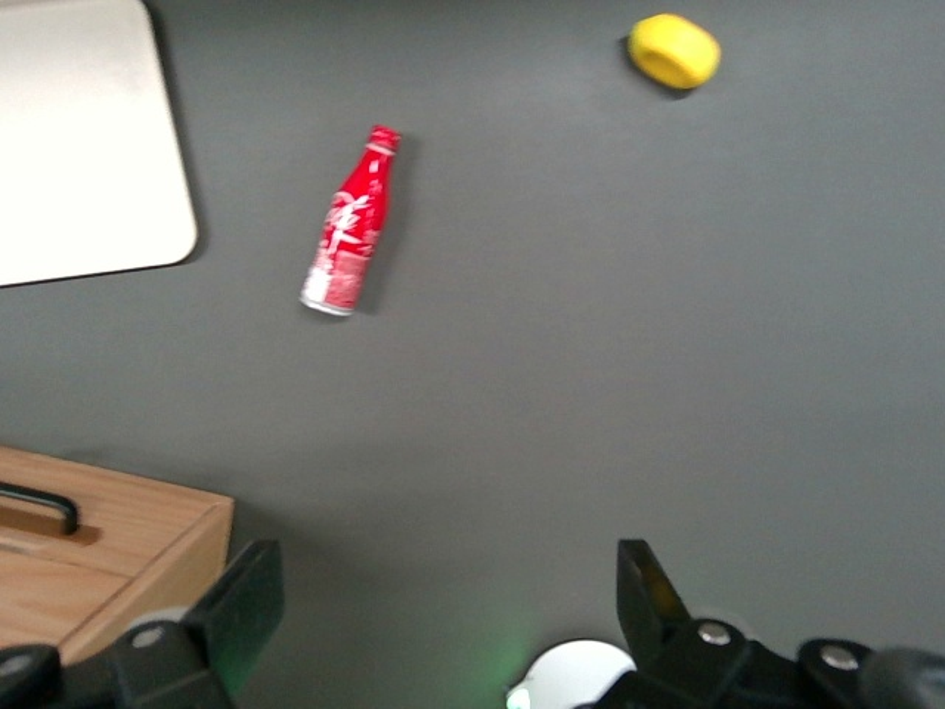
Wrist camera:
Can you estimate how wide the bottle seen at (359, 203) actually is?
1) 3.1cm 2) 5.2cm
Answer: 2
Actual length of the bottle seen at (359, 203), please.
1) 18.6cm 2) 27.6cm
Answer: 1
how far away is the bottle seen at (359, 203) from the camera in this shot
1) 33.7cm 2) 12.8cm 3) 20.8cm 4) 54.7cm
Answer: 4
